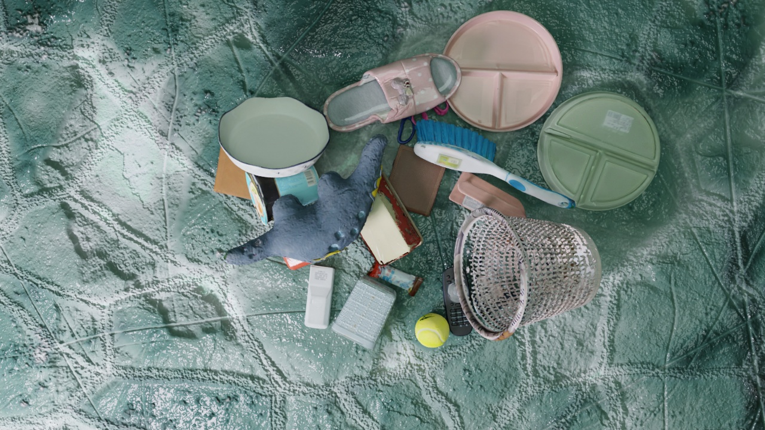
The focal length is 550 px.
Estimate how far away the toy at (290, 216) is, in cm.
96.7
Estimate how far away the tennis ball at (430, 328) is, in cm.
105.3
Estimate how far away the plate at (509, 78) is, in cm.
104.7
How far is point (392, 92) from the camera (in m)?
1.005
